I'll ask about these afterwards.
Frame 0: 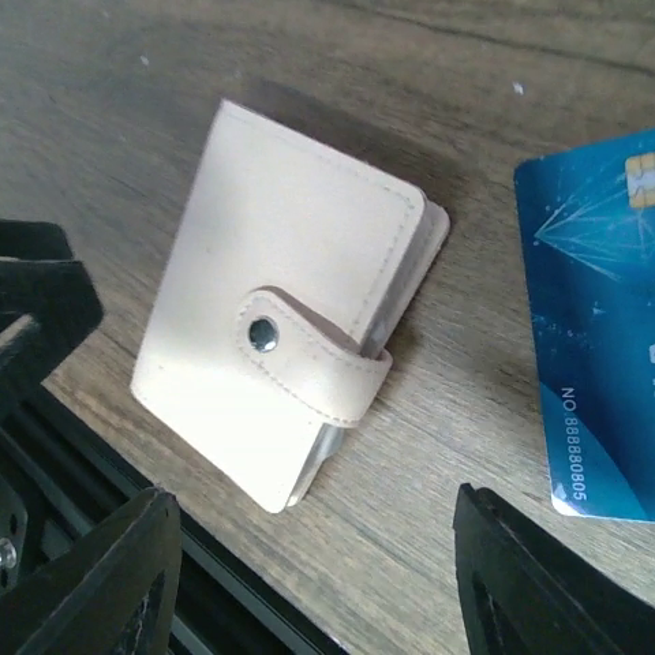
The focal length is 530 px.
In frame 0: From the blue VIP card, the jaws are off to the left as seen in the photo.
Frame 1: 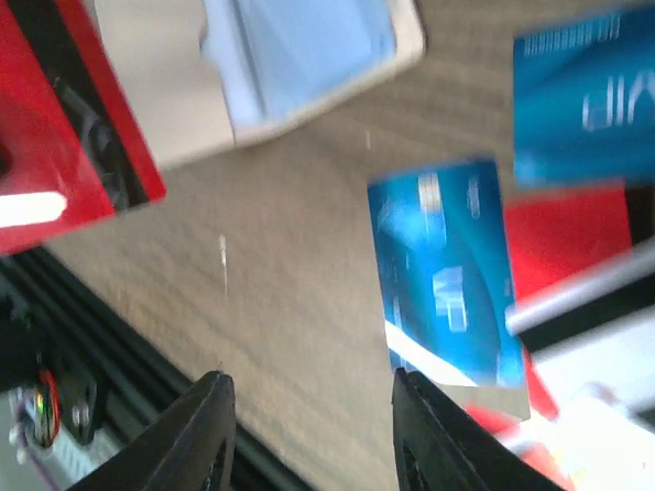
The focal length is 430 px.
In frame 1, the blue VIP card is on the right.
